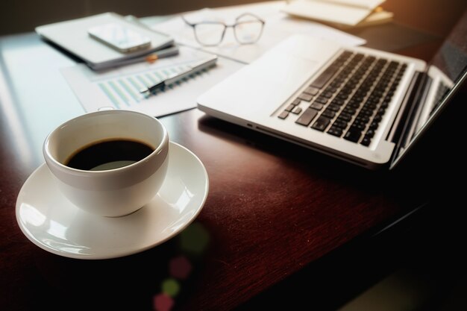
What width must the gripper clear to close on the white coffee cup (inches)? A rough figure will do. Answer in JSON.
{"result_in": 4}
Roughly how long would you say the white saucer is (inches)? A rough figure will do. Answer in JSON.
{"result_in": 6}
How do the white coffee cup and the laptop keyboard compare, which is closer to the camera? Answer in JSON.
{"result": "white coffee cup"}
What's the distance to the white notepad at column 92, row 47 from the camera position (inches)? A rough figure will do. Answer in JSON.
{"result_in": 28}
